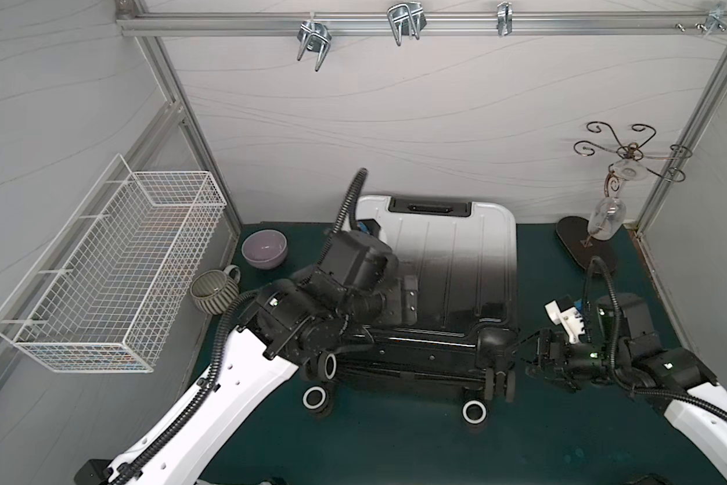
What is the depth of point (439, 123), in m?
1.025
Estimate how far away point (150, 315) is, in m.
0.603
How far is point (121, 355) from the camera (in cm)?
56.6
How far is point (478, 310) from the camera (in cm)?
78.9
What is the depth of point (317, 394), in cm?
86.9
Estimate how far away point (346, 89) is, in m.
0.943
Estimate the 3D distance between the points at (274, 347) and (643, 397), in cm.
45.5
